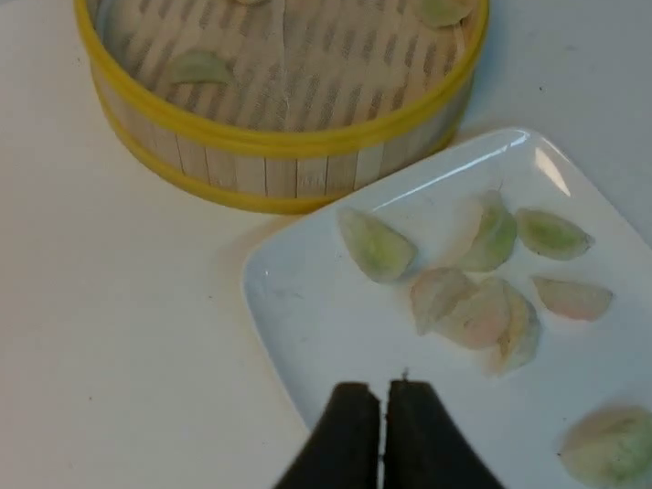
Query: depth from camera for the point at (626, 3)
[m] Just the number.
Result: 0.642
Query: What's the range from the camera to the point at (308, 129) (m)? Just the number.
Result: 0.520
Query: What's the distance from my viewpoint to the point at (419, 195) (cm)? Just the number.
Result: 52.2
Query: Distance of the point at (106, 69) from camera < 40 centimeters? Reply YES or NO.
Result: NO
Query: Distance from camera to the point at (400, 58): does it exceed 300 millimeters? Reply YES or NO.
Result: YES
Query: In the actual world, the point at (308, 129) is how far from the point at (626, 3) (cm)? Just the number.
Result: 30.1
